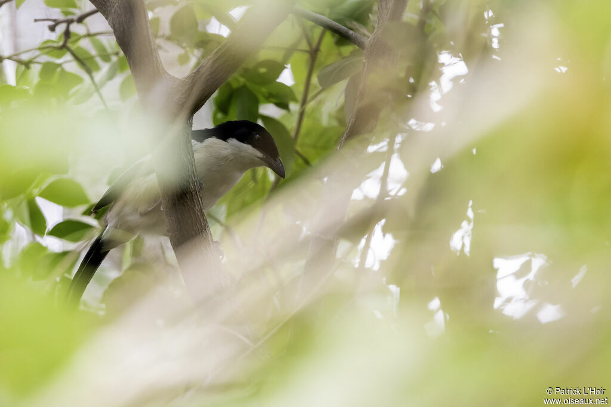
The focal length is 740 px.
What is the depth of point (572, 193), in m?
0.311
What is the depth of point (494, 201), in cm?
33.2
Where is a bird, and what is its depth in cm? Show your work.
Location: (145, 192)
Edge pixels: (66, 298), (264, 129)
Span in pixels = √((264 - 66)² + (298 - 129)²) = 260 px
Physical span ≈ 21.0 cm
Depth = focal length × physical span / span in pixels = 740 × 21.0 / 260 = 59.8 cm
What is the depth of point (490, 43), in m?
0.362
